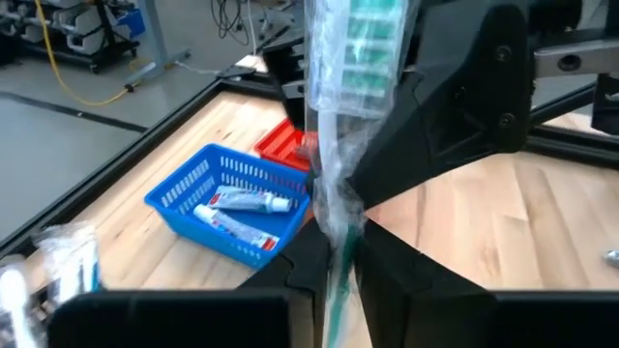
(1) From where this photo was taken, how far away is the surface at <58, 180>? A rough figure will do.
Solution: 163 centimeters or so.
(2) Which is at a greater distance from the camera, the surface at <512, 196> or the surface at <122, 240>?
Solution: The surface at <512, 196>, by depth.
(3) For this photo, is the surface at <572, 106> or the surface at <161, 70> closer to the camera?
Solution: That would be the surface at <572, 106>.
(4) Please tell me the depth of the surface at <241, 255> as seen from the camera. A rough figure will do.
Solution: Close to 31 centimeters.
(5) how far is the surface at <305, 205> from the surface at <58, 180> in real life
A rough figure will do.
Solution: They're about 187 centimeters apart.
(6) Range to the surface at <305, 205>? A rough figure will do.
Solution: Roughly 32 centimeters from the viewpoint.
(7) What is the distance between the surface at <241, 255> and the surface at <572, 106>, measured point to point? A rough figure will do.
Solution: approx 50 centimeters
